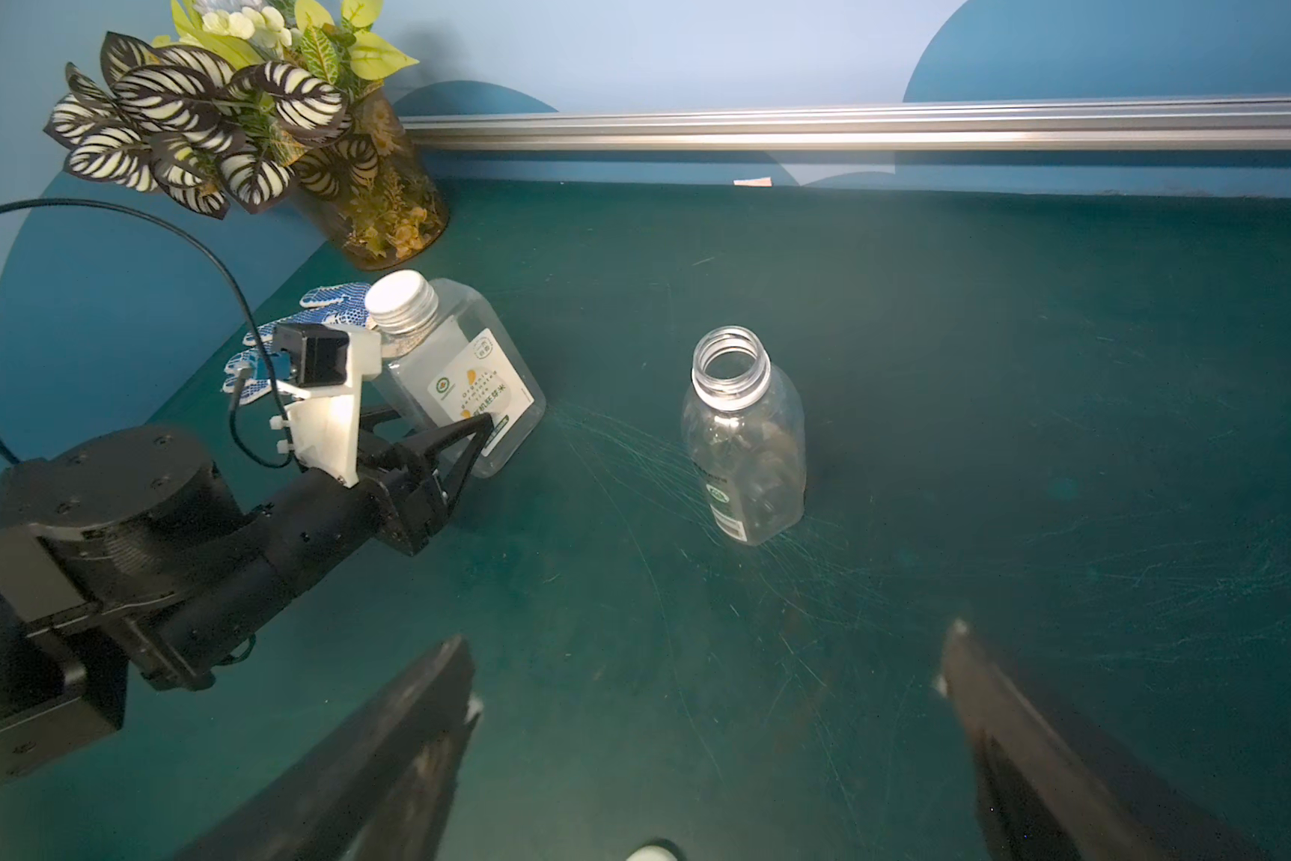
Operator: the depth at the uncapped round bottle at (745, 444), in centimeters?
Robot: Approx. 26.9 centimeters
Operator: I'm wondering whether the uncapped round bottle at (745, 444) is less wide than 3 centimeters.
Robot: No
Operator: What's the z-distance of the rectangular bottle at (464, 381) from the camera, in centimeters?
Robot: Approx. 37.7 centimeters
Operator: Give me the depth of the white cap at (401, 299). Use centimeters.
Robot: Approx. 33.6 centimeters
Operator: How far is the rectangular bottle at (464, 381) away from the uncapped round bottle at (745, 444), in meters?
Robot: Approx. 0.230 meters
